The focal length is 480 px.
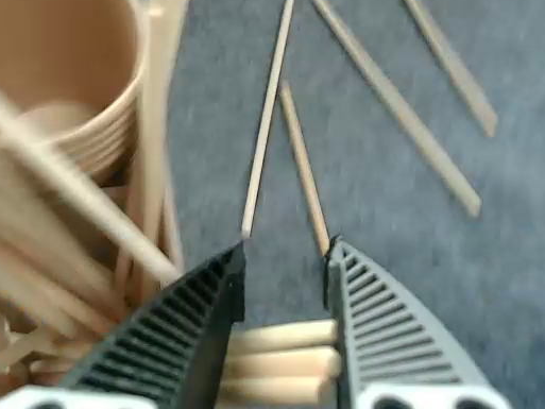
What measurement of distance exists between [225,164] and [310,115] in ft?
0.201

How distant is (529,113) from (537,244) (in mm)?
77

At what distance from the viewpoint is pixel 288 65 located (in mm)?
312

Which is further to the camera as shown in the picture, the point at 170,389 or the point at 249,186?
the point at 249,186

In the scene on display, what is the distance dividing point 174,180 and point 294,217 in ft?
0.266

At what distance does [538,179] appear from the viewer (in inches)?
10.37

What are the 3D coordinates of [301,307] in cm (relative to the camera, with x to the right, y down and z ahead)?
(1.6, 5.6, 26.3)

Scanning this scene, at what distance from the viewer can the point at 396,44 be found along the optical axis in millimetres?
303

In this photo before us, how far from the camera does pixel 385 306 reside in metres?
0.101

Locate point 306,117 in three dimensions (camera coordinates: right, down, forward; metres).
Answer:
(0.021, -0.054, 0.298)

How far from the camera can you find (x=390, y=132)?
0.938ft

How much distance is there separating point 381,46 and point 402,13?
2.8 cm

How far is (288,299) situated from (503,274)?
0.366 feet

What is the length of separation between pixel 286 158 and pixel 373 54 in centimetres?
8.8

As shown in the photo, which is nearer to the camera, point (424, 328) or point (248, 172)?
point (424, 328)

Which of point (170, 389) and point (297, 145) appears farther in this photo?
point (297, 145)

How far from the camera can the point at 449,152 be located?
0.276 meters

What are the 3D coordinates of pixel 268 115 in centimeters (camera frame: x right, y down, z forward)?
(-0.3, -5.7, 30.2)

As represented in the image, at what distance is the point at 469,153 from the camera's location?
0.274 m

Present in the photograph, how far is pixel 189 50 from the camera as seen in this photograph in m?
0.329

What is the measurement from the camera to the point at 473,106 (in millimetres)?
282
